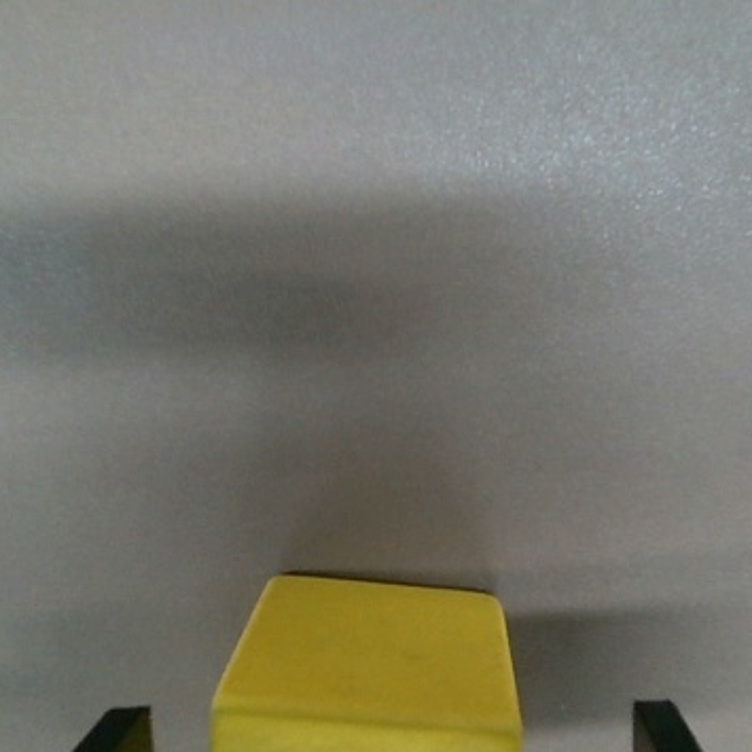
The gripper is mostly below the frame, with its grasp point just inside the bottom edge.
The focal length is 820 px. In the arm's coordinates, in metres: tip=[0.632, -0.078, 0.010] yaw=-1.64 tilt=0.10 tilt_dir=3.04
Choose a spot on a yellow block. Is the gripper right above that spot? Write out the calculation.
Yellow block: pixel (365, 712)
Spot straight below the gripper: (394, 718)
Gap right in the image ≈ -0.002 m
Gap up in the image ≈ 0.020 m
Image right, in the arm's axes = (cos(yaw), sin(yaw)) = (cos(-1.64), sin(-1.64)) = (-0.069, -0.998)
Image up, in the arm's axes = (-sin(yaw), cos(yaw)) = (0.998, -0.069)
Move = gap right × image right + gap up × image up = -0.002 × (-0.069, -0.998) + 0.020 × (0.998, -0.069) = (0.020, 0.001) m
Goal = tip + move = (0.632, -0.078) + (0.020, 0.001) = (0.652, -0.077) m
Length of the move = √(0.020² + 0.001²) = 0.02002 m
Lined up (within 0.02 m)? 0.02002 ≥ 0.02, so no
